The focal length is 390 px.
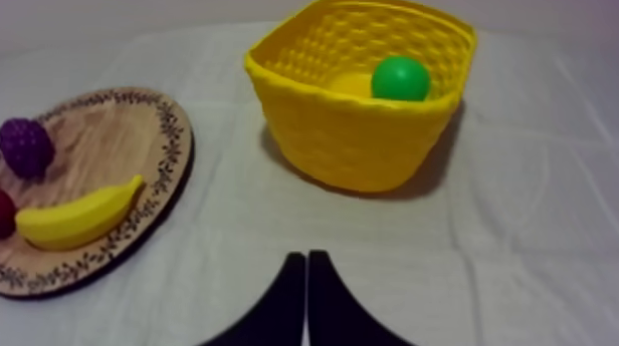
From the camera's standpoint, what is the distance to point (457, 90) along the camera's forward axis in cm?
26.9

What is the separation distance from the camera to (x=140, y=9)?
577 millimetres

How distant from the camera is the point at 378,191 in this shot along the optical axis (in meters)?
0.33

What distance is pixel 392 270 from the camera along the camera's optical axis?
0.928 feet

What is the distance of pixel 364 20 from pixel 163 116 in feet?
0.82

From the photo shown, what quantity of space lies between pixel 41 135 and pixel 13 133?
0.04m

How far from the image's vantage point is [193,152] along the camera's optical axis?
0.38 meters

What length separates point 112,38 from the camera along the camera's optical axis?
603mm

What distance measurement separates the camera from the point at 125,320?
0.836ft

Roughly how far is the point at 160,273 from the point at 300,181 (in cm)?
14.8

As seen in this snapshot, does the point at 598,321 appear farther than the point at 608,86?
No

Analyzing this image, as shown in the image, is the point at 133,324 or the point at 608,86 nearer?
the point at 133,324

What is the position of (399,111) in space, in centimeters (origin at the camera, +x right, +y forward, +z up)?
(6.0, 25.5, 4.1)

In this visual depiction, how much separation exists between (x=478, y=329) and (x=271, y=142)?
0.26 m

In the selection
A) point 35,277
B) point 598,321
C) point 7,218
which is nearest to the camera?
point 598,321

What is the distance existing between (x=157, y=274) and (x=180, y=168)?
104mm

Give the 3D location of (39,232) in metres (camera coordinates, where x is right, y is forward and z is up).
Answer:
(-0.232, 0.274, -0.050)

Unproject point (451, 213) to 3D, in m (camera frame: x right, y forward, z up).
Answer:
(0.122, 0.319, -0.035)

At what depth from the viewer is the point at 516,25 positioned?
53.7 cm

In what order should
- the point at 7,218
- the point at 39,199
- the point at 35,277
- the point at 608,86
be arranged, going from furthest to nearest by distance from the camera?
1. the point at 608,86
2. the point at 39,199
3. the point at 7,218
4. the point at 35,277

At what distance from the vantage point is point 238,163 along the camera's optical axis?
37.0cm

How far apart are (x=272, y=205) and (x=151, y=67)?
322mm

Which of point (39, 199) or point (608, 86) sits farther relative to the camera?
point (608, 86)
